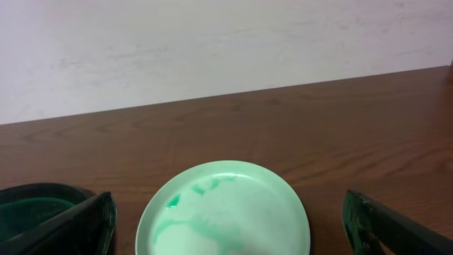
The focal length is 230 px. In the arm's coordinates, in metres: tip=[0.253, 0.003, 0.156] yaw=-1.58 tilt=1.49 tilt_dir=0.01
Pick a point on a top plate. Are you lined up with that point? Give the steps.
Top plate: at (225, 210)
Where the gripper would land if it went straight down: below the image
Error right in the image ~ -0.026 m
Error up in the image ~ 0.133 m
Image right, in the arm's axes = (cos(yaw), sin(yaw)) = (cos(-1.58), sin(-1.58)) = (-0.009, -1.000)
Image up, in the arm's axes = (-sin(yaw), cos(yaw)) = (1.000, -0.009)
Move = error right * image right + error up * image up = -0.026 * (-0.009, -1.000) + 0.133 * (1.000, -0.009) = (0.133, 0.025) m
Target = tip + move = (0.253, 0.003) + (0.133, 0.025) = (0.386, 0.028) m
Length of the move = sqrt(0.133**2 + 0.025**2) = 0.135 m
Lined up (within 0.02 m)? 0.135 >= 0.02, so no
